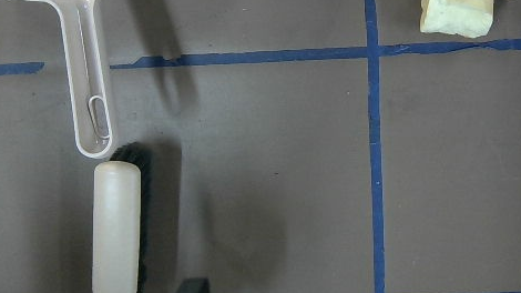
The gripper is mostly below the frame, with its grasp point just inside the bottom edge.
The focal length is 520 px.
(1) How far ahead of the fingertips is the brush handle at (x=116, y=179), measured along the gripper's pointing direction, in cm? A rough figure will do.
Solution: about 26 cm
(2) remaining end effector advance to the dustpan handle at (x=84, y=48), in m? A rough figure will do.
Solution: about 0.25 m
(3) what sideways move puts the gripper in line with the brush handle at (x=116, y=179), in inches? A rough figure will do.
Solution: left: 7 in
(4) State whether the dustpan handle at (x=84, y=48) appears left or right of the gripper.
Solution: left
